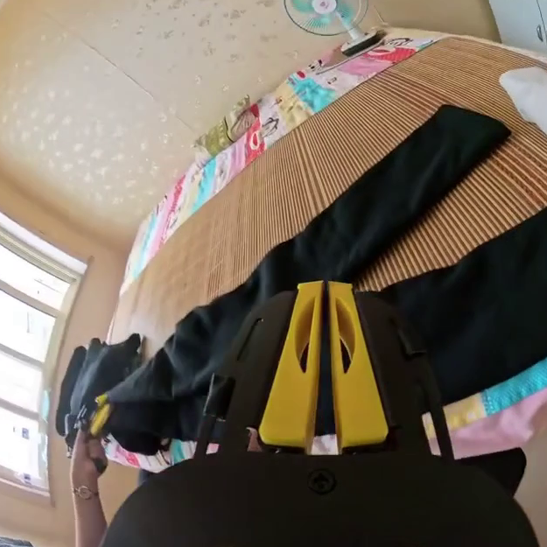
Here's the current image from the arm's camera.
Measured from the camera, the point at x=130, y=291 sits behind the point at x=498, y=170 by 103.0 cm.
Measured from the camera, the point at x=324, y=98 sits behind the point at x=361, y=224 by 40.7 cm.
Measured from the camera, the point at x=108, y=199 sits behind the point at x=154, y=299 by 83.0 cm.
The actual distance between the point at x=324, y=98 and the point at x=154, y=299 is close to 93.9 cm.
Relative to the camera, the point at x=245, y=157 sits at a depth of 92.3 cm.
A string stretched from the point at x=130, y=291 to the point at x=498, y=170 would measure 151.0 cm.
